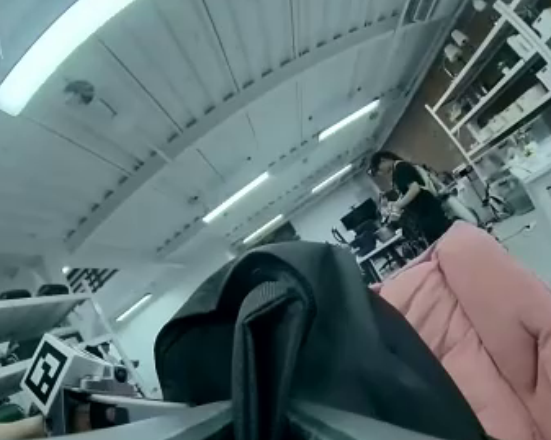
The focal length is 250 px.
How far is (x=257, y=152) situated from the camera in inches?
158.43

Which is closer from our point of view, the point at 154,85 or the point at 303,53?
the point at 154,85

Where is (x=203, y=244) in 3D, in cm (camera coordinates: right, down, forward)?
(-142.8, 45.8, 478.0)

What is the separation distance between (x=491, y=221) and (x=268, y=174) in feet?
11.470

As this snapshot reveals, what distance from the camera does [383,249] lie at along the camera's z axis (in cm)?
260.9

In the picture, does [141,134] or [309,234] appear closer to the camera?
[141,134]

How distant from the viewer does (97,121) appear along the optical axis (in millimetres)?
1836

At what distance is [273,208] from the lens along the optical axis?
5.191 meters

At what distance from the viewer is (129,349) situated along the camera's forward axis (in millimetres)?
4243

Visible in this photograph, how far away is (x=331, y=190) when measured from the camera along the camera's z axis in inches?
212.19

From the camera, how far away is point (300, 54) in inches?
108.13

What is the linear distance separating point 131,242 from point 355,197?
4.458m

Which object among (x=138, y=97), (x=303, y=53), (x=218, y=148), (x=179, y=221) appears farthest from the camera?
(x=179, y=221)

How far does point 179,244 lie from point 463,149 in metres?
5.157

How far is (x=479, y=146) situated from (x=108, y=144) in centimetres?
462.8

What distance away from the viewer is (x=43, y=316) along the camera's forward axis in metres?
1.430

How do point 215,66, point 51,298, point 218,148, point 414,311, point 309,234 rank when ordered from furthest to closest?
point 309,234
point 218,148
point 215,66
point 51,298
point 414,311

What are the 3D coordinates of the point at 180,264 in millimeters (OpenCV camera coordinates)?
(-1889, 830, 4650)

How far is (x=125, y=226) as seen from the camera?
10.656 ft

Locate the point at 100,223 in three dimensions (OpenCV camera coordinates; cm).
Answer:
(-208.4, -4.7, 260.7)

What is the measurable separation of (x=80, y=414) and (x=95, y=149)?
2566 mm

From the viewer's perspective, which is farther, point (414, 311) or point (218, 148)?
point (218, 148)

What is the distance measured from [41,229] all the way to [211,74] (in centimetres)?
246.2
